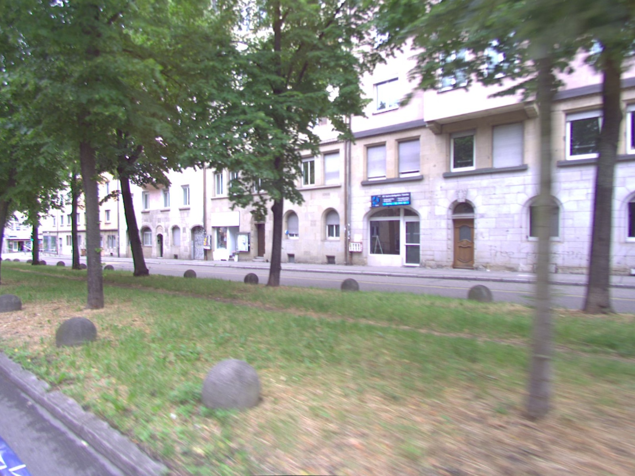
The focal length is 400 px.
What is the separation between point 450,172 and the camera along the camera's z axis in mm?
18033

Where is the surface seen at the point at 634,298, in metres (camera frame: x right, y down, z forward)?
(7.51, 1.40, 9.79)

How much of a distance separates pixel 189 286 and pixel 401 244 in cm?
1481

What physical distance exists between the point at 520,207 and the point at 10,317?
55.4 ft

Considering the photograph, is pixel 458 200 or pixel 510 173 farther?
pixel 458 200

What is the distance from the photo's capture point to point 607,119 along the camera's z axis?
637 cm

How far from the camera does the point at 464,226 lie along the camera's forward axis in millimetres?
18276

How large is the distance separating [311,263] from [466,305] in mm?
16508

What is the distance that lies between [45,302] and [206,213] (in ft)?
70.2

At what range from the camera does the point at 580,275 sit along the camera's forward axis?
14636 mm

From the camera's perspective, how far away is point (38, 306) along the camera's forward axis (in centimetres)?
847

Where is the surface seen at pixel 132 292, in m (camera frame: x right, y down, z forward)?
(-4.97, 1.44, 10.44)

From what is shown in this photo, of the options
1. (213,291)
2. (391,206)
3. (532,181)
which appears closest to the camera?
(213,291)

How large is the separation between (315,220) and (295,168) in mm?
13349

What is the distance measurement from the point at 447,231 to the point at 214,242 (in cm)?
1783

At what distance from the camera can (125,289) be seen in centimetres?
1104

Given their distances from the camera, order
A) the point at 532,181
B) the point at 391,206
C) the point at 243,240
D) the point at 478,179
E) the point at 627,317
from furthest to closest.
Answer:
the point at 243,240
the point at 391,206
the point at 478,179
the point at 532,181
the point at 627,317

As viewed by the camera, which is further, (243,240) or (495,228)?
(243,240)

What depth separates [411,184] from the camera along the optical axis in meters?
19.3

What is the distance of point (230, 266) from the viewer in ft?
79.8

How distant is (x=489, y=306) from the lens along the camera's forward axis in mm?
6922

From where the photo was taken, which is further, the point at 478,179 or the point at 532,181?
the point at 478,179

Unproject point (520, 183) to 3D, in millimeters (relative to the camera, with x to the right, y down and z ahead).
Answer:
(8157, -2130, 16355)
